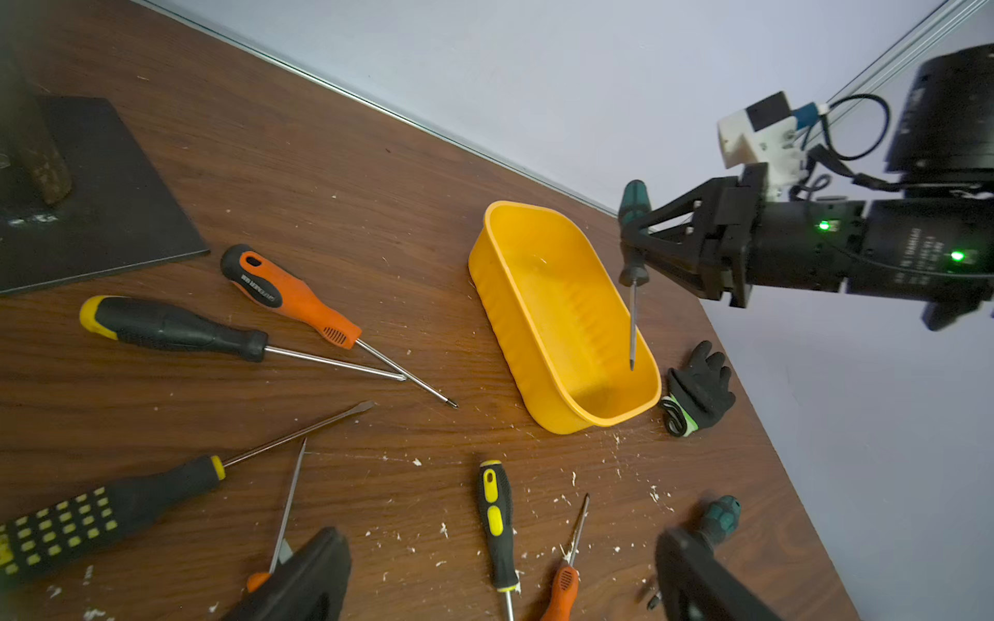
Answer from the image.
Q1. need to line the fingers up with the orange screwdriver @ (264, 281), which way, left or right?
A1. left

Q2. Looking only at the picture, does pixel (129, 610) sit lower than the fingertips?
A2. yes

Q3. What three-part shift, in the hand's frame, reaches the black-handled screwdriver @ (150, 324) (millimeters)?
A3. left 201, up 3, forward 121

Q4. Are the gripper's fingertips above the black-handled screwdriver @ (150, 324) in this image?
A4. no

